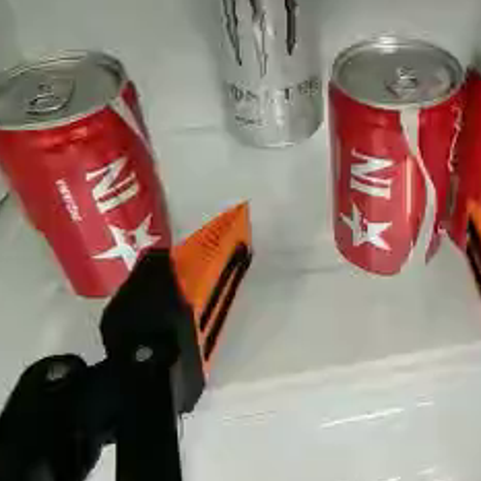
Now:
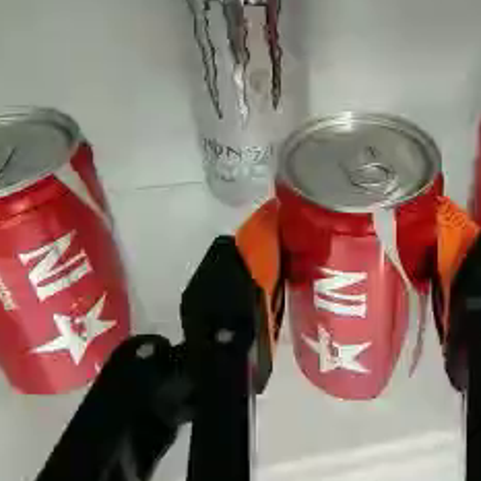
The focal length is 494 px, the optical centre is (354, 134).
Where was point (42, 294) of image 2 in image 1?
[102, 208]
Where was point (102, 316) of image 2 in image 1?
[149, 231]
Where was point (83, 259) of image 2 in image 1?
[134, 180]
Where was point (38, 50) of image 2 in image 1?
[70, 5]
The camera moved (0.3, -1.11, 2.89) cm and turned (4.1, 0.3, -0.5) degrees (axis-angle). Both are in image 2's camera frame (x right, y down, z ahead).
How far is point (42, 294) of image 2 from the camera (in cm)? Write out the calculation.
Match in image 1: (102, 208)
Lens distortion: small
Without the rotation = (102, 208) rotated by (-4.1, -0.3, 0.5) degrees = (95, 243)
Shift in x = 95 − 42 = 53 px
Pixels from centre = 95 − 354 = -259 px
Depth = (focal length × move right − pixels from centre × move ahead) ÷ shift = (494 × 0.3 − (-259) × 2.89) ÷ 53 = (148.2 − (-748.51)) ÷ 53 = 896.71 ÷ 53 = 16.9 cm
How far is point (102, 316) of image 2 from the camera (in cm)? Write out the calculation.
Match in image 1: (149, 231)
Lens distortion: small
Without the rotation = (149, 231) rotated by (-4.1, -0.3, 0.5) degrees = (141, 267)
Shift in y = 267 − 316 = -49 px
Pixels from centre = 267 − 134 = 133 px
Depth = (focal length × move down − pixels from centre × move ahead) ÷ shift = (494 × (-1.11) − 133 × 2.89) ÷ (-49) = (-548.34 − 384.37) ÷ (-49) = -932.71 ÷ (-49) = 19.0 cm
